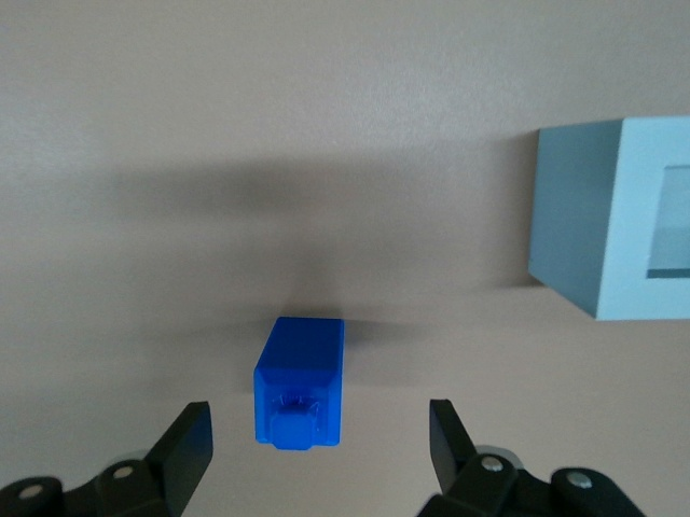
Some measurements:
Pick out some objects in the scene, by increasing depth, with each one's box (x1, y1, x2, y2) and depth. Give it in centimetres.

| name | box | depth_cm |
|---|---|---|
| blue plastic block | [529, 116, 690, 320] | 18.1 |
| blue plastic block | [254, 317, 345, 450] | 21.7 |

